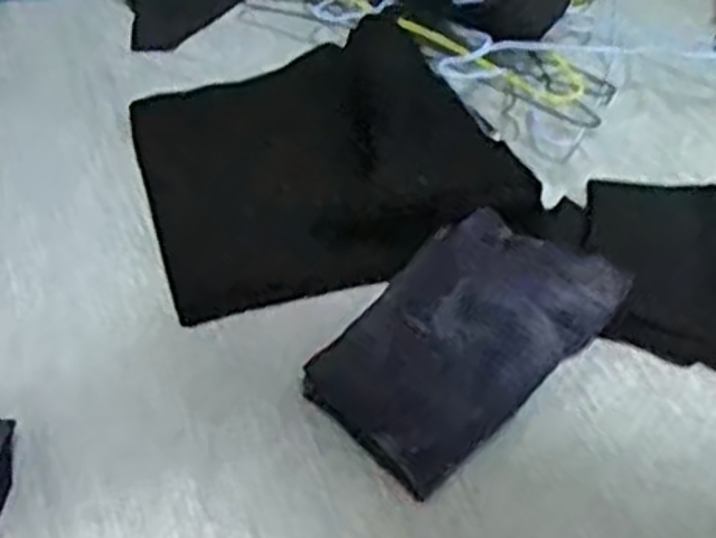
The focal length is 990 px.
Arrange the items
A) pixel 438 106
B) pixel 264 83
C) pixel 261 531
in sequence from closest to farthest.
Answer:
pixel 261 531 → pixel 438 106 → pixel 264 83

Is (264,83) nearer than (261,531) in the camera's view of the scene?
No

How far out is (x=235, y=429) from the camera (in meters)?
0.734

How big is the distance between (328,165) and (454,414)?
25.3 cm

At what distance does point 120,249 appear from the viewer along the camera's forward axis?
838 mm

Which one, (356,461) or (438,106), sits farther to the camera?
(438,106)

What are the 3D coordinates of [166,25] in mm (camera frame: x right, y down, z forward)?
(-206, -261, 1029)

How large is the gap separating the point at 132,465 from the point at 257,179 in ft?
0.906

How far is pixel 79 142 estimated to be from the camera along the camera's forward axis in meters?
0.924

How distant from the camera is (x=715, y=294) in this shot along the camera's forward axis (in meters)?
0.762

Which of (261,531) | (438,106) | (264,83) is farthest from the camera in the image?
(264,83)

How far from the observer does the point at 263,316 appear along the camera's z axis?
0.798 metres

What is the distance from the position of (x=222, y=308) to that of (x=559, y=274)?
267 mm

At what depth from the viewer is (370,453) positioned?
71.4 cm

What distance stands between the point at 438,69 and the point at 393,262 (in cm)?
18.5

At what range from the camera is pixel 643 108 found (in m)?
0.923

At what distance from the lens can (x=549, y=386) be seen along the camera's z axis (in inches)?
29.23

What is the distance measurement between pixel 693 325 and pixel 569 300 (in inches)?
3.76

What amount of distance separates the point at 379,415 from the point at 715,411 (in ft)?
0.790

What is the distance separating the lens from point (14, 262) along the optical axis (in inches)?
32.93

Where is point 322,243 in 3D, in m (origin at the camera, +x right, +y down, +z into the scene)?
(-0.032, -0.023, 0.824)

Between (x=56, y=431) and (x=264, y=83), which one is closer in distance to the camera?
(x=56, y=431)

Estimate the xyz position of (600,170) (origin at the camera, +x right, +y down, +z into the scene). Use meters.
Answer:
(0.209, -0.089, 0.880)
